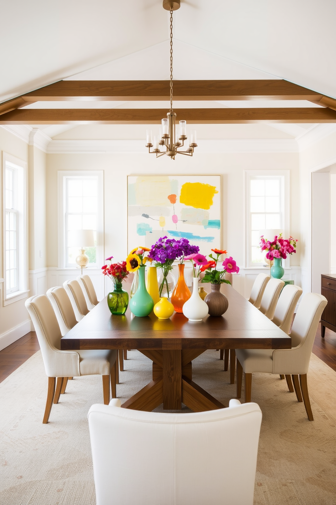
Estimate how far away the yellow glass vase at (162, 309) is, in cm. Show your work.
Edge pixels: (156, 303), (169, 317)
True size ≈ 12.6 cm
Size in the image = √((169 − 156)² + (317 − 303)²) = 19 px
Focal length ≈ 350 px
Depth = focal length × true size / size in the image = 350 × 12.6 / 19 = 232.1 cm
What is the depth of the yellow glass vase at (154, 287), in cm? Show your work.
Edge pixels: (150, 266), (154, 304)
True size ≈ 28.1 cm
Size in the image = √((154 − 150)² + (304 − 266)²) = 38 px
Depth = focal length × true size / size in the image = 350 × 28.1 / 38 = 258.8 cm
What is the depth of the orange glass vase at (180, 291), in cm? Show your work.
Edge pixels: (184, 265), (174, 310)
True size ≈ 33.1 cm
Size in the image = √((184 − 174)² + (310 − 265)²) = 46 px
Depth = focal length × true size / size in the image = 350 × 33.1 / 46 = 251.8 cm
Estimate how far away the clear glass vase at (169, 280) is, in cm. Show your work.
Edge pixels: (169, 270), (169, 297)
True size ≈ 19.8 cm
Size in the image = 297 − 270 = 27 px
Depth = focal length × true size / size in the image = 350 × 19.8 / 27 = 256.7 cm
